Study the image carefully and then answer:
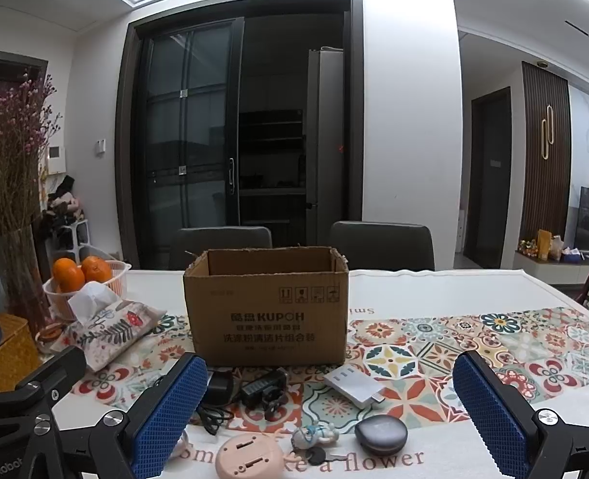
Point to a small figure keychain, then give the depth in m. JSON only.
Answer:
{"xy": [315, 436], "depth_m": 0.268}

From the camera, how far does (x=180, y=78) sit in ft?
5.390

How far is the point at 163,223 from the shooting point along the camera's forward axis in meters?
1.866

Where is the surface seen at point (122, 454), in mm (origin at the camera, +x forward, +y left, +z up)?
(52, 47, -53)

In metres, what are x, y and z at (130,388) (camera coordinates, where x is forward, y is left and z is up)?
(0.360, 0.254, -0.213)

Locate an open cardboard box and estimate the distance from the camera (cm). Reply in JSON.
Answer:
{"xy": [266, 310], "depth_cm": 39.6}

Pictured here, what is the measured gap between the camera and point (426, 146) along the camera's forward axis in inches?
59.40

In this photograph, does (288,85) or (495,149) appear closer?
(495,149)

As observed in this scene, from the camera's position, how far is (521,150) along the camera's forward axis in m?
2.145

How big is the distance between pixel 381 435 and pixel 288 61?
3.159 meters

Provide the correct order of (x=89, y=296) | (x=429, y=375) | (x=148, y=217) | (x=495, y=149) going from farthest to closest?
(x=495, y=149), (x=148, y=217), (x=89, y=296), (x=429, y=375)

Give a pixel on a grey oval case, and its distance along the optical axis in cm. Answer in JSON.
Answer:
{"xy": [380, 433], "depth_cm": 25.6}

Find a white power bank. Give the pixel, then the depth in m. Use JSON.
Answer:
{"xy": [354, 386], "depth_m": 0.350}

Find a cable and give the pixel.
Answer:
[215,418]

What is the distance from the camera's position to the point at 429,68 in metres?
1.395

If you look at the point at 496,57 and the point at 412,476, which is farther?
the point at 496,57

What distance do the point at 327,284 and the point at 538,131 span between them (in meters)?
2.977

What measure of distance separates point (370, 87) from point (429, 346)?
1.453 m

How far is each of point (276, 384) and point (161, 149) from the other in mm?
1805

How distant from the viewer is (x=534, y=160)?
207.5cm

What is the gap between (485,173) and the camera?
9.780ft

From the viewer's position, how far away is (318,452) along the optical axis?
0.259 meters
